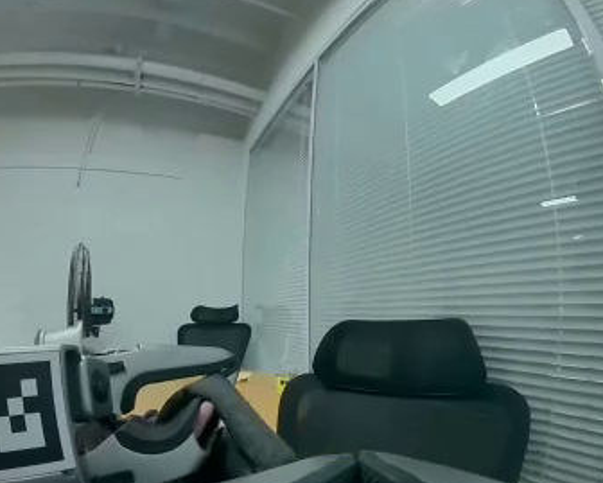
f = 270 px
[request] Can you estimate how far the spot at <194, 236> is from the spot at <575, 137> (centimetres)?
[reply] roughly 225.0 cm
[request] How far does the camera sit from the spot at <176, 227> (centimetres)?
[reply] roughly 215.5 cm
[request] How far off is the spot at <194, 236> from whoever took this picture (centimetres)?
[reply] roughly 217.4 cm
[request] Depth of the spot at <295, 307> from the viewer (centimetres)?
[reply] roughly 124.0 cm
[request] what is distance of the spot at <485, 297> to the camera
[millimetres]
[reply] roughly 485 mm
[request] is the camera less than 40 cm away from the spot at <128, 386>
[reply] yes
